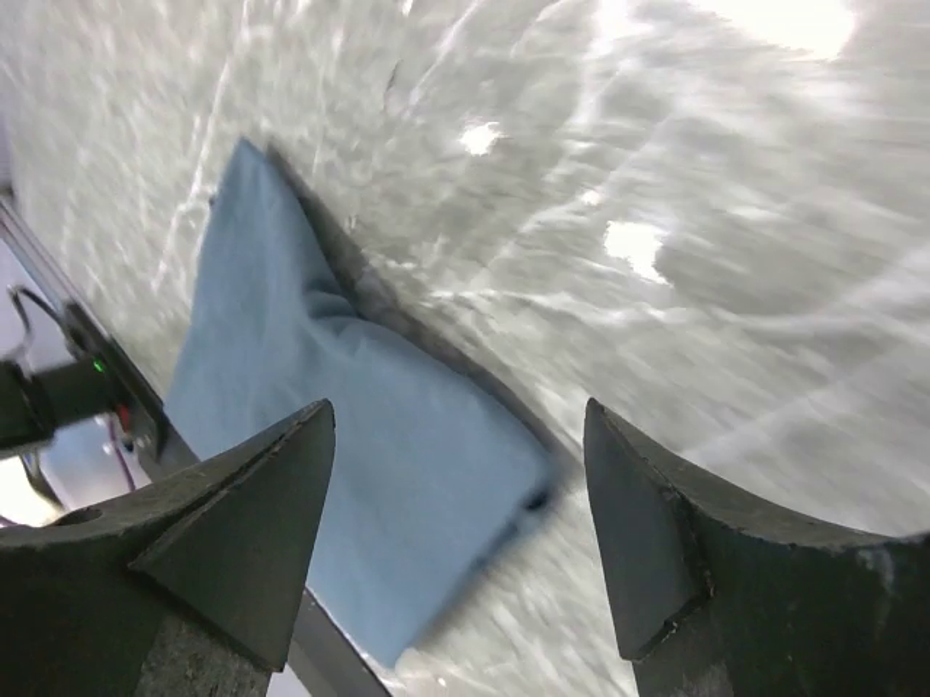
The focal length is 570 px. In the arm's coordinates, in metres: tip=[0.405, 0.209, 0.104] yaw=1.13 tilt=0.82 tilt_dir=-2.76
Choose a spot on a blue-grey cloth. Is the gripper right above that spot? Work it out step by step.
Blue-grey cloth: pixel (441, 475)
Spot straight below the gripper: (612, 329)
Offset right in the picture ≈ -0.068 m
Offset up in the picture ≈ -0.079 m
Picture right, in the arm's axes = (cos(yaw), sin(yaw)) = (cos(1.13), sin(1.13)) = (0.427, 0.904)
Picture up, in the arm's axes = (-sin(yaw), cos(yaw)) = (-0.904, 0.427)
Move = offset right * picture right + offset up * picture up = -0.068 * (0.427, 0.904) + (-0.079) * (-0.904, 0.427) = (0.042, -0.095) m
Goal = tip + move = (0.405, 0.209) + (0.042, -0.095) = (0.447, 0.114) m
Distance to move = sqrt(0.042^2 + (-0.095)^2) = 0.104 m
Lined up (within 0.02 m)? 0.104 >= 0.02, so no
